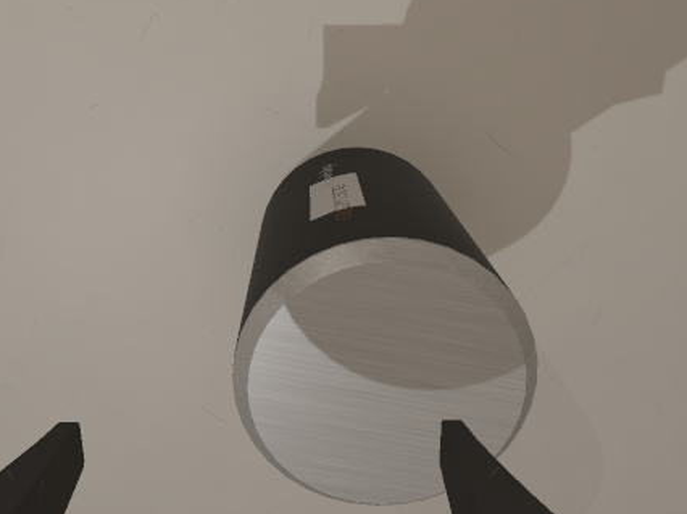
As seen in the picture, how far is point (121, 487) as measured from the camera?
296 mm

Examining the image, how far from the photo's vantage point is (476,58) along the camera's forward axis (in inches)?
9.20

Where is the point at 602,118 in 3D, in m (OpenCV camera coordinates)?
(0.098, -0.053, 0.245)

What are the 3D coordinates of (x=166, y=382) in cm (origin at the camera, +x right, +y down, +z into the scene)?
(-7.7, 5.4, 27.7)

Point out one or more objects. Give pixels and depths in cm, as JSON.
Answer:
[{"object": "can", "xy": [374, 332], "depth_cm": 14.9}]

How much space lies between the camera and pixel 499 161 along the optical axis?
0.25m

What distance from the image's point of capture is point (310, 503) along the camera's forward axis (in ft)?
1.00

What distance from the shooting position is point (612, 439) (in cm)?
29.9

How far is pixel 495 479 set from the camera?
0.10 meters

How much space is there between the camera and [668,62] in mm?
238

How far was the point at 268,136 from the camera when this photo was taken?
0.24 m

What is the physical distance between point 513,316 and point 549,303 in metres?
0.13
